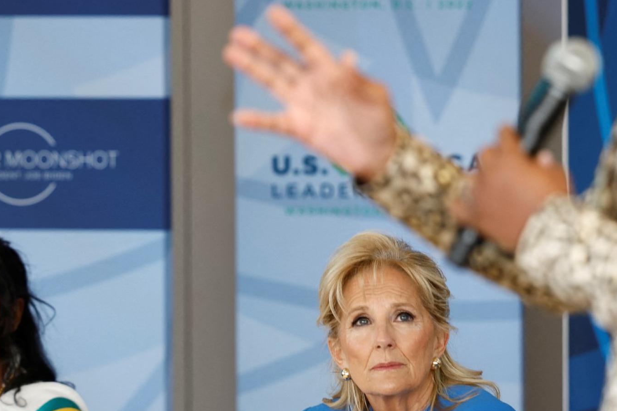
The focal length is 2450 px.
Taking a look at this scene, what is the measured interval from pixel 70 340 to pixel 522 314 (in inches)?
66.2

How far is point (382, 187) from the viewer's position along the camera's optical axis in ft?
7.73

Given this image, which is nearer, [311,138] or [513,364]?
[311,138]

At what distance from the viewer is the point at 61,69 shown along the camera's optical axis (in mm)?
8981

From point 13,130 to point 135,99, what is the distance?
49cm

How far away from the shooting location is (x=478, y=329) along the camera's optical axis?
8544 mm

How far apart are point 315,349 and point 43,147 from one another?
127 cm

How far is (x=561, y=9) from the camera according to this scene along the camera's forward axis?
27.7ft

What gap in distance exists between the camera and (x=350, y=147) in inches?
89.9

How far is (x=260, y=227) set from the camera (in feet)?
28.9

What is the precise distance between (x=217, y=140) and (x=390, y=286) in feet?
11.6

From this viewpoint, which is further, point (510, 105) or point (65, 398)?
point (510, 105)

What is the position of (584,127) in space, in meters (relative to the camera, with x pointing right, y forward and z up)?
(0.95, 8.43, 0.27)

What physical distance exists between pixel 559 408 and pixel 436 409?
3.31m

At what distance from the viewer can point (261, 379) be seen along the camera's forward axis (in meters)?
8.77

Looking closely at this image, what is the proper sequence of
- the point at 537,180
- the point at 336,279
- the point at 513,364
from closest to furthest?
the point at 537,180
the point at 336,279
the point at 513,364

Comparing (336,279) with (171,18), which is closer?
(336,279)

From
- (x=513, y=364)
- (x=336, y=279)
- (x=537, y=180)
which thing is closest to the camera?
(x=537, y=180)

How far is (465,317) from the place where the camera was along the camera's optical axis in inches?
337

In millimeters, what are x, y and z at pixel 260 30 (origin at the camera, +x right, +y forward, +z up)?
(-174, 8835, 631)

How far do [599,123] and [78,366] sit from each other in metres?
2.12

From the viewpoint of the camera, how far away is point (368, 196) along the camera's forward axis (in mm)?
2406

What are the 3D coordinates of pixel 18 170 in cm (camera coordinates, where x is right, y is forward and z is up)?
(-106, 905, 13)
